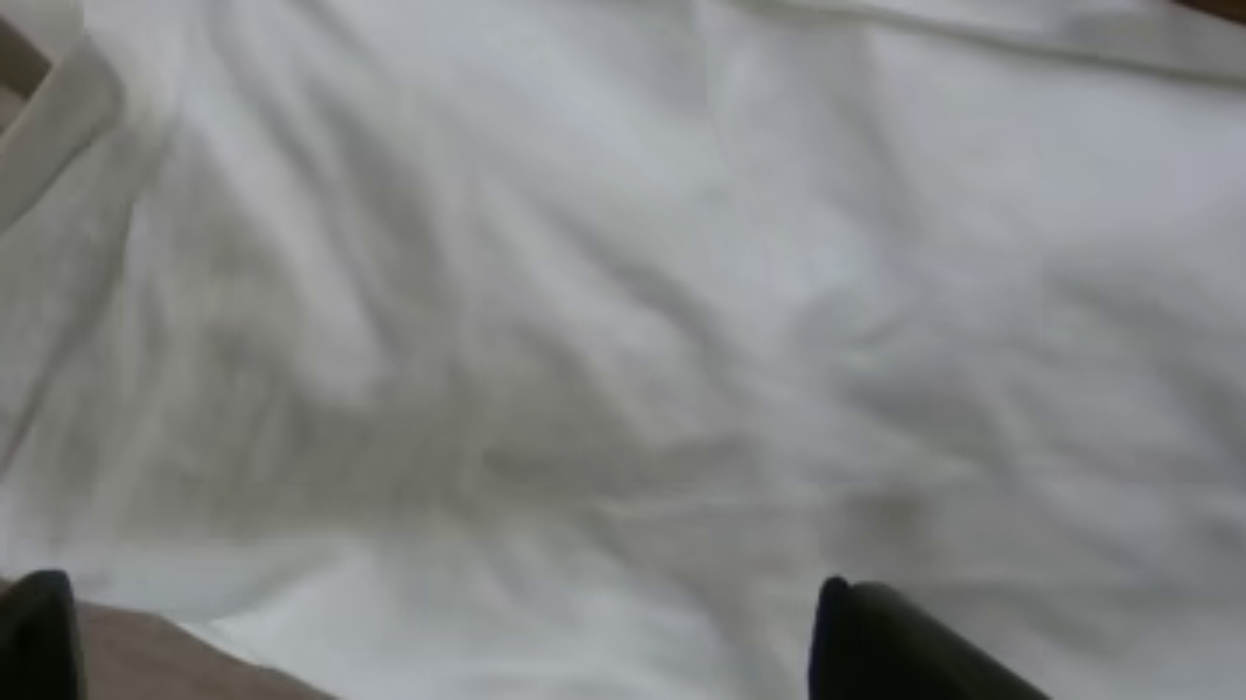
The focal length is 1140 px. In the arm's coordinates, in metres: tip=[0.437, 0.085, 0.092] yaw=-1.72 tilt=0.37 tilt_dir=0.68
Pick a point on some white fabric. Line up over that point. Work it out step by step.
White fabric: pixel (603, 239)
Spot straight below the gripper: (643, 319)
Gap right in the image ~ -0.007 m
Gap up in the image ~ 0.013 m
Image right, in the arm's axes = (cos(yaw), sin(yaw)) = (cos(-1.72), sin(-1.72)) = (-0.149, -0.989)
Image up, in the arm's axes = (-sin(yaw), cos(yaw)) = (0.989, -0.149)
Move = gap right * image right + gap up * image up = -0.007 * (-0.149, -0.989) + 0.013 * (0.989, -0.149) = (0.014, 0.005) m
New position = tip + move = (0.437, 0.085) + (0.014, 0.005) = (0.451, 0.090) m
Distance to move = sqrt(0.014**2 + 0.005**2) = 0.015 m
Already lined up (within 0.02 m)? 0.015 < 0.02, so yes
